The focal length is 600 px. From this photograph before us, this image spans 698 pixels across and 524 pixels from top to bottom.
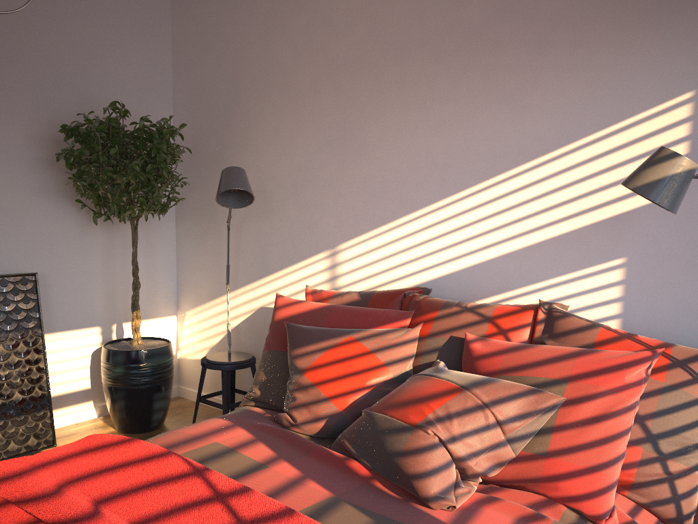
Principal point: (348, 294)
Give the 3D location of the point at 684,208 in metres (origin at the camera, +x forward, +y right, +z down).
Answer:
(2.34, 1.30, -0.34)

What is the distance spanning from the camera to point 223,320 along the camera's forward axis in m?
4.15

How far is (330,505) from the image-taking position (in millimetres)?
1783

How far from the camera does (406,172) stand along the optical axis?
10.2ft

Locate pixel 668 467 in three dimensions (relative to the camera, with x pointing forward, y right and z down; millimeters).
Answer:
(2008, 1062, 571)

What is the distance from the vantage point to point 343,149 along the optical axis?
3.36 m

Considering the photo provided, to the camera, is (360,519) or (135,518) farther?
(360,519)

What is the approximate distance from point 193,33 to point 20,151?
1379 millimetres

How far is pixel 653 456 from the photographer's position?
2015 millimetres

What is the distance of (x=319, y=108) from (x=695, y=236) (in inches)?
80.7

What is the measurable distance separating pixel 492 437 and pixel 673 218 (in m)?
1.19

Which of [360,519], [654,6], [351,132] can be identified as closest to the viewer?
[360,519]

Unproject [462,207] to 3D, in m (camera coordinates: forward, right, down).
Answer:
(2.93, 0.55, -0.43)

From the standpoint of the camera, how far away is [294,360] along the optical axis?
2.59 metres

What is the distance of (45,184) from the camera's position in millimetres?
3644

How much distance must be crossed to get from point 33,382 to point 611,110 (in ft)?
10.8

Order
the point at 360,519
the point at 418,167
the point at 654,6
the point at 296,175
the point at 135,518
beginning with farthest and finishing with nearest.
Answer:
the point at 296,175
the point at 418,167
the point at 654,6
the point at 360,519
the point at 135,518

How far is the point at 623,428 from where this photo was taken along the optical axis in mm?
1935

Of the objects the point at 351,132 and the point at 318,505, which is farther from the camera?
the point at 351,132

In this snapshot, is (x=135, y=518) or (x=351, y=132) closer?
(x=135, y=518)

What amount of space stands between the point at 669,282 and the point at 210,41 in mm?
3126

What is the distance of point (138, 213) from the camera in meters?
3.86

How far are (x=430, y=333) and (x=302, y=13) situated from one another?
6.69ft
